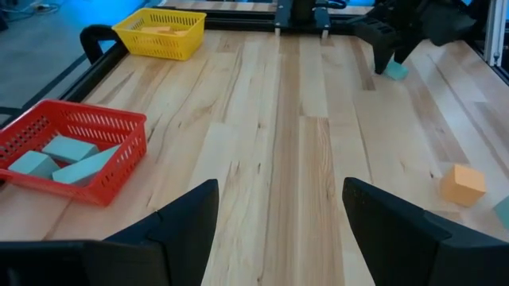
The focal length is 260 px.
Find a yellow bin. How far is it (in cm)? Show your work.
Location: (173, 47)
Endpoints: (113, 29), (202, 37)
Size in pixels = sqrt((202 - 113)^2 + (37 - 29)^2) = 89 px
Real size: about 17.0 cm
Depth = focal length * real size / size in pixels = 260 * 17.0 / 89 = 49.7 cm
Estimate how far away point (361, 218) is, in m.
0.091
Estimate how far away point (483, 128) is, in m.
0.377
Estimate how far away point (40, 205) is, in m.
0.292
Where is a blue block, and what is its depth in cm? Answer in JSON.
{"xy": [34, 164], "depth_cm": 29.0}
